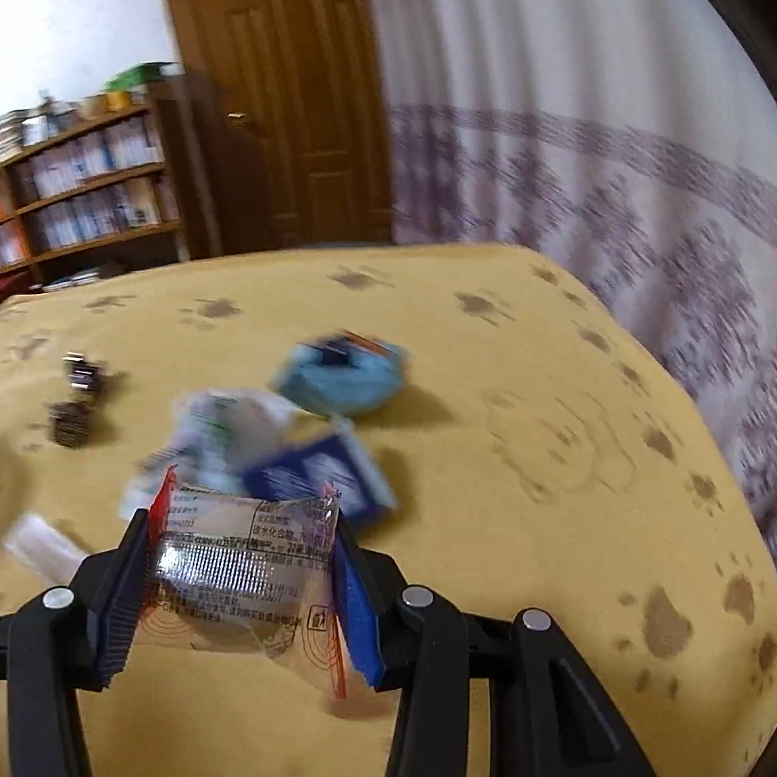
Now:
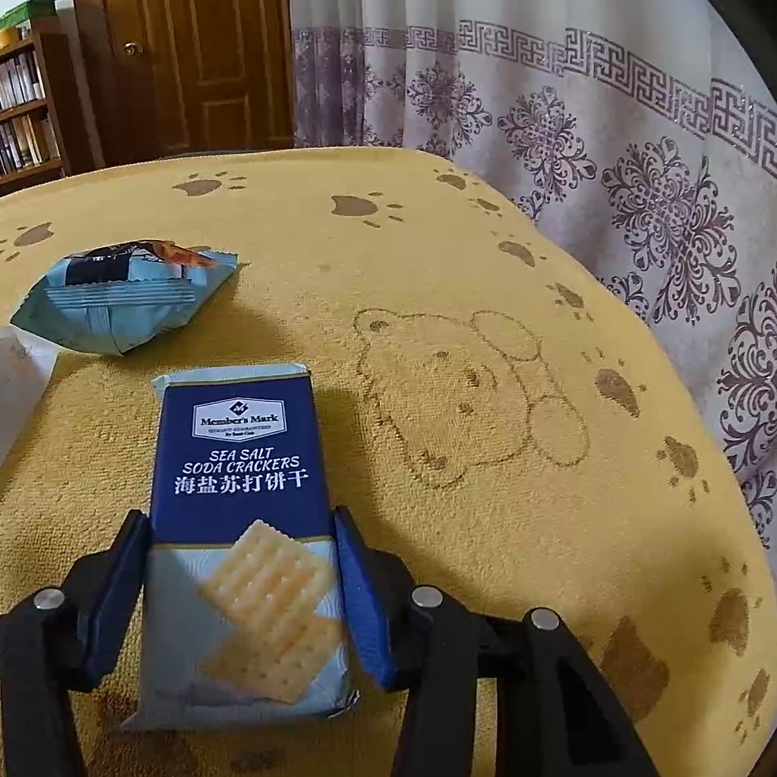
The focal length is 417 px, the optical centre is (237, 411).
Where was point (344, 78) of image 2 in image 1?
[439, 156]
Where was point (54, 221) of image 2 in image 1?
[230, 298]
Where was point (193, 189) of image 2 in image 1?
[345, 281]
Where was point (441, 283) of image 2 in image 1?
[540, 369]
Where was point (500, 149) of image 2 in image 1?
[582, 235]
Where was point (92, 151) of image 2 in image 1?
[205, 216]
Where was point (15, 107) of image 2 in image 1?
[131, 169]
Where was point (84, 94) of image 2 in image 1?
[196, 160]
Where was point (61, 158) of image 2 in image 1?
[180, 221]
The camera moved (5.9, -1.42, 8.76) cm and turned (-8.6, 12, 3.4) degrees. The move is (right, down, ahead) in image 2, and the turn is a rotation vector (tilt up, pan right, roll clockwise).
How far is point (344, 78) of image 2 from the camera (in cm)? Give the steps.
Match in image 1: (439, 156)
Lens distortion: too large to triangulate
Depth ≈ 87.9 cm
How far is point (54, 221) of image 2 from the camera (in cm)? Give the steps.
Match in image 1: (230, 298)
Lens distortion: too large to triangulate
Depth ≈ 31.4 cm
